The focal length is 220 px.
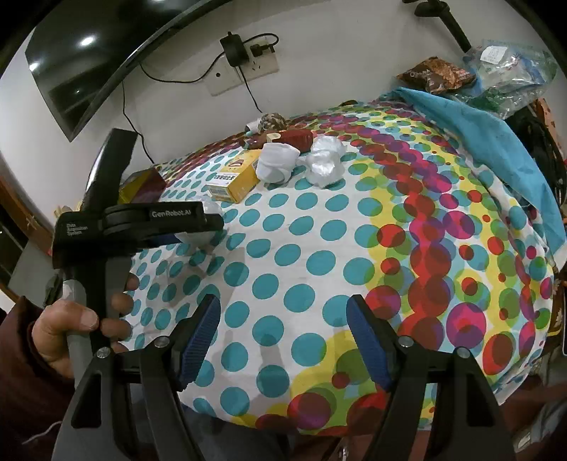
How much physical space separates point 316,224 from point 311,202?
0.107 feet

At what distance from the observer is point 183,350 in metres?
0.07

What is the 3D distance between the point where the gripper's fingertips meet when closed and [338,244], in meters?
0.07

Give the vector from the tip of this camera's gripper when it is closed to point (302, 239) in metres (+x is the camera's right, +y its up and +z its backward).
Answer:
(0.016, 0.037, -0.067)

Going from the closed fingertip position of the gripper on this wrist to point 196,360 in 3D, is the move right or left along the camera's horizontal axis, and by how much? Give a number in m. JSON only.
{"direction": "left", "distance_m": 0.037}

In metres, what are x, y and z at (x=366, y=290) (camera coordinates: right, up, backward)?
(0.060, -0.035, -0.146)

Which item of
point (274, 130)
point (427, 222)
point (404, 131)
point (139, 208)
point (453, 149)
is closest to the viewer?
point (139, 208)

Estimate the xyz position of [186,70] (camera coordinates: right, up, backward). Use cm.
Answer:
(-22.0, 38.7, -34.9)

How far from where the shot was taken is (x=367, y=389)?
103mm

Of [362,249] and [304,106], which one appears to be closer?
[362,249]

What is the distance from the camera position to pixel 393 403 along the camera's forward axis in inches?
1.72

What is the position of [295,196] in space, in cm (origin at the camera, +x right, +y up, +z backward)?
(1.3, 4.8, -23.9)

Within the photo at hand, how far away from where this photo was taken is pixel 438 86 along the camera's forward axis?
0.21 metres

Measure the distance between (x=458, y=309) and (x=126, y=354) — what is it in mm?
189

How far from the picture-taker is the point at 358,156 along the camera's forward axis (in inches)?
9.77

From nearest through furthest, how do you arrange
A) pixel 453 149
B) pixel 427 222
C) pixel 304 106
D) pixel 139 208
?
pixel 139 208 → pixel 427 222 → pixel 453 149 → pixel 304 106

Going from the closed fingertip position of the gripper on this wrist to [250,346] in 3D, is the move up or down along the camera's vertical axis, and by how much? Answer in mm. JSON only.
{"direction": "down", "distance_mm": 43}

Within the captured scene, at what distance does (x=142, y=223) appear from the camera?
0.12 m

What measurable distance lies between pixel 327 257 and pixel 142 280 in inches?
9.58

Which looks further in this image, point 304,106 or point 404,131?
point 304,106

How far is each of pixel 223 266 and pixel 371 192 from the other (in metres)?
0.17

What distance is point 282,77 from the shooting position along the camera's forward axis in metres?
0.36

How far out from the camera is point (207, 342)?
0.09 metres

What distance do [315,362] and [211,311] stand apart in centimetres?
7.7

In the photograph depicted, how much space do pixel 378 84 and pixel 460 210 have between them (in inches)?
13.69

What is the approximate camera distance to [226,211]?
272 mm

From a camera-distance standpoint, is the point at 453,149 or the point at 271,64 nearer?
the point at 453,149
